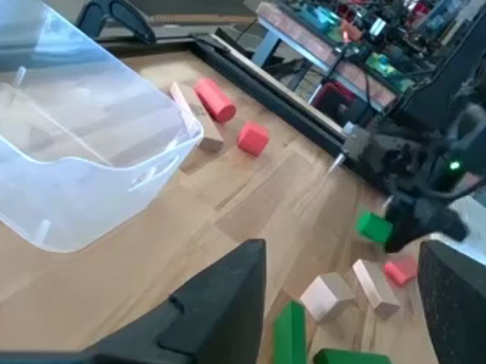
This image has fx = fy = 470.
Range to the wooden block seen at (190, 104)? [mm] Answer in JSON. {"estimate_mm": 586}
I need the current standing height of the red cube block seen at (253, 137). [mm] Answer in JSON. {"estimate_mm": 23}
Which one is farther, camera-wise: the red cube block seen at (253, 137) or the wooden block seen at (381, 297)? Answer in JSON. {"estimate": "red cube block"}
